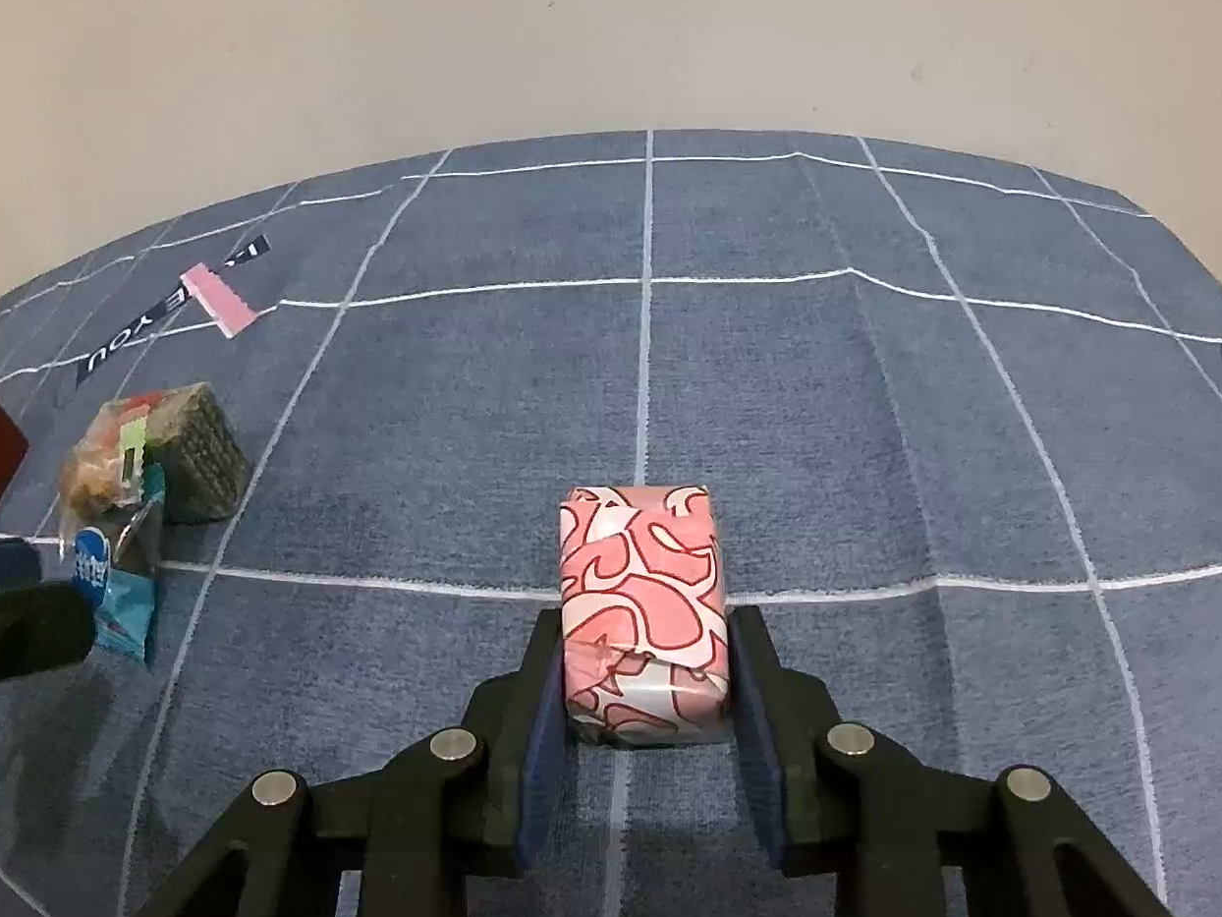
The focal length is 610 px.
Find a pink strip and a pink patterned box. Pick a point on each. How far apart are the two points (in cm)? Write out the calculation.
Pink strip: at (232, 314), depth ≈ 23.0 cm
Pink patterned box: at (646, 673), depth ≈ 10.2 cm
Offset in the image plane ≈ 22.5 cm
Depth offset = 23.0 − 10.2 = 12.8 cm
Total distance = √(offset in the image plane² + depth offset²) = √(22.5² + 12.8²) = 25.9 cm
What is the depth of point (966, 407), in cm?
17.0
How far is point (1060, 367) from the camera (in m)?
0.18
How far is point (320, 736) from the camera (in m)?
0.12
